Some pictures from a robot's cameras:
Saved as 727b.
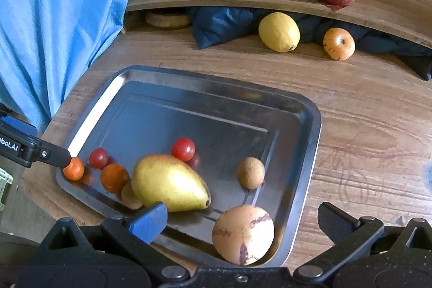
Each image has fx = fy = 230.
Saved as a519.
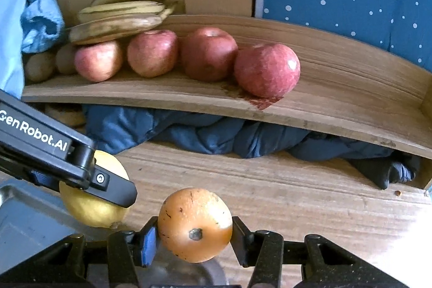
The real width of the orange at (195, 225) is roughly 4 cm.
